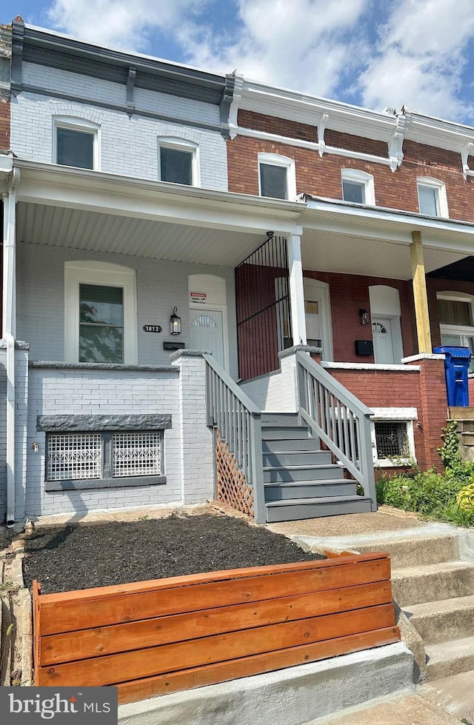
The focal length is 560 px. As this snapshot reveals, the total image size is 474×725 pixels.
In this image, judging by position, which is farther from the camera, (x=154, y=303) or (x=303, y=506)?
(x=154, y=303)

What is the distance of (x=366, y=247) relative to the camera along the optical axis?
10.7 meters

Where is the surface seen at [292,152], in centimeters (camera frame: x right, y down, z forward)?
(118, -442, 1188)

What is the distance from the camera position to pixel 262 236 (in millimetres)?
9633

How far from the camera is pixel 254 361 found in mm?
10789

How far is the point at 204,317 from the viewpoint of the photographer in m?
10.8

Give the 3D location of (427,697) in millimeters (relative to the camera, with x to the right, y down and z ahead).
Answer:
(1206, 2121, 3570)

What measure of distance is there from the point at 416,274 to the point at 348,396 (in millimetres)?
3789

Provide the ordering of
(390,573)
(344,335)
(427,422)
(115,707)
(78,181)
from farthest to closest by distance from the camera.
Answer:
(344,335)
(427,422)
(78,181)
(390,573)
(115,707)

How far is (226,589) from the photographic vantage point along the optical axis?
10.7 feet

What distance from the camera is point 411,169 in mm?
12992

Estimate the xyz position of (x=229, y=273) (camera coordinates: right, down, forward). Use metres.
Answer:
(-0.15, -1.74, 11.03)

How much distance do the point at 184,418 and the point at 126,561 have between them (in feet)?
10.5

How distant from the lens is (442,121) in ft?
43.0

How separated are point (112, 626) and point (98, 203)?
6323 mm

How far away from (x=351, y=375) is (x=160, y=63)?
22.5 feet

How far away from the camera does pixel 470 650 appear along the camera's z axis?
4043mm

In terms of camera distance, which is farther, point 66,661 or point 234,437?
point 234,437

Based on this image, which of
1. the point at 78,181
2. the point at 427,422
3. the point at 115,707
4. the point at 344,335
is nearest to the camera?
the point at 115,707

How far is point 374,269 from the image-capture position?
1211cm

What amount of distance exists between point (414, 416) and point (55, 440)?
5.79m

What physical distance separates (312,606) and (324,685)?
43cm

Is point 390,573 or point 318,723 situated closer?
point 318,723
